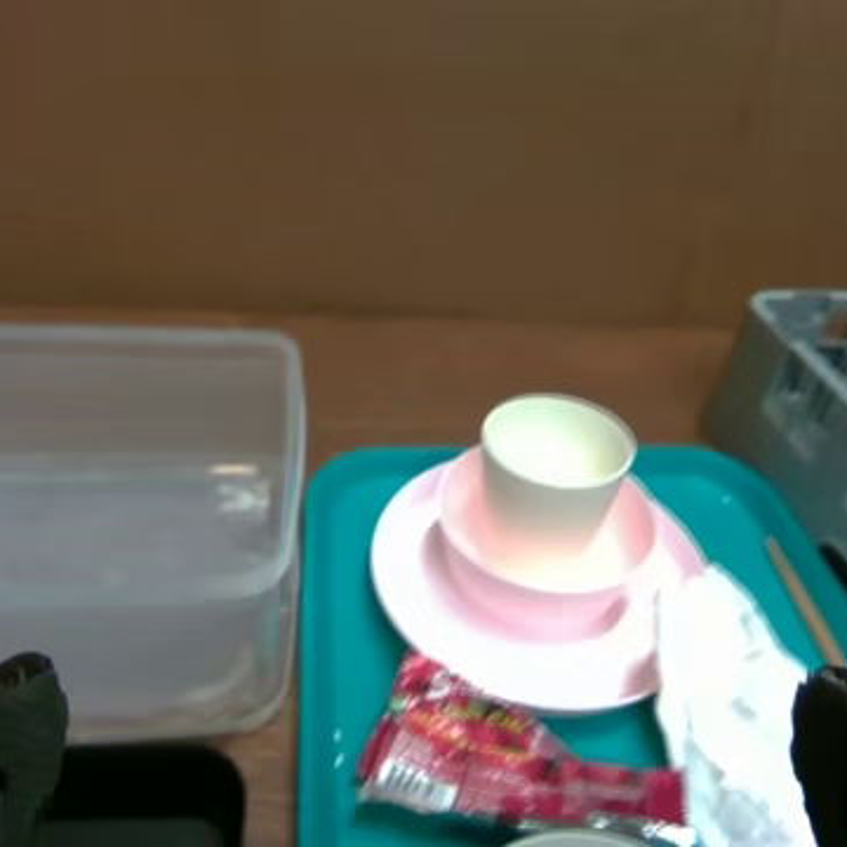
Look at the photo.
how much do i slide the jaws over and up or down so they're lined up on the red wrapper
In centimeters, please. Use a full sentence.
The in-plane displacement between the gripper axis and the red wrapper amounts to 1.3 centimeters to the right and 20.4 centimeters down.
